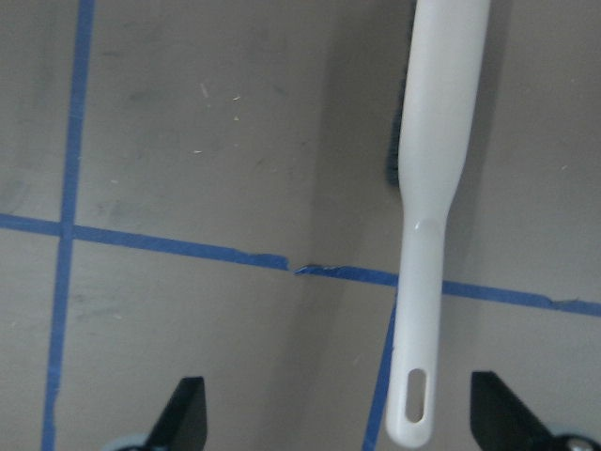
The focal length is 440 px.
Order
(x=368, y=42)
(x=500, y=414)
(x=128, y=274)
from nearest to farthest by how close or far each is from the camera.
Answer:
(x=500, y=414) < (x=368, y=42) < (x=128, y=274)

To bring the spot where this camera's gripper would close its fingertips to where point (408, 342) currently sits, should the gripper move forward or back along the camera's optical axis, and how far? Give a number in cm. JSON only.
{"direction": "forward", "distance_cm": 8.2}

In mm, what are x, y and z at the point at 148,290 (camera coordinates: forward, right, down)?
(305, -107, 45)

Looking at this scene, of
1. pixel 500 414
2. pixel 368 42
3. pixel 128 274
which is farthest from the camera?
pixel 128 274

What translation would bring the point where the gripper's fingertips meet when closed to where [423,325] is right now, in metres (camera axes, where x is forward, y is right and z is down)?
(0.085, 0.057, -0.002)

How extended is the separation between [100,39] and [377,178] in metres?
0.200

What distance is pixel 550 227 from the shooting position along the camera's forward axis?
303 millimetres

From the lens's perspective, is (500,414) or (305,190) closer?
(500,414)

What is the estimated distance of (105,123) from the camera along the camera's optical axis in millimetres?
286

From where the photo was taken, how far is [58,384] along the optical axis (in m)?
0.316

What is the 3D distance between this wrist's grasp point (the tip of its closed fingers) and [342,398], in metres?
0.177

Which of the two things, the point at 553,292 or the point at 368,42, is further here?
the point at 553,292

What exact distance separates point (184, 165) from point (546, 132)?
0.796ft

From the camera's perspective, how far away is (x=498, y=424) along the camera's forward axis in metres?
0.124

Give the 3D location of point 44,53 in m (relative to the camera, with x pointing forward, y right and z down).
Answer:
(0.277, -0.164, -0.111)

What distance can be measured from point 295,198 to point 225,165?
5.1cm

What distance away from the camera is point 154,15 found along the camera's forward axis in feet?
0.901

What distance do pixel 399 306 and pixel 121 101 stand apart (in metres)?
0.217

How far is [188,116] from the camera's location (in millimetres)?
286

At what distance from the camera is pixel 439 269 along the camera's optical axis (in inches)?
9.76

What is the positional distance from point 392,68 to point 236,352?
22.3 centimetres

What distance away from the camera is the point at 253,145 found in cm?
29.0

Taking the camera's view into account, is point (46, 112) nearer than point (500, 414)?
No

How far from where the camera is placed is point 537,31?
28.0cm

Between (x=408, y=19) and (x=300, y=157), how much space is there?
0.363 ft

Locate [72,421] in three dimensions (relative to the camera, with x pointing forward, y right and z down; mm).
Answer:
(321, -169, 144)

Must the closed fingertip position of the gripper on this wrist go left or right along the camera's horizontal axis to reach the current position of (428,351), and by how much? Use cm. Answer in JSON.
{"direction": "right", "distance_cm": 5.9}
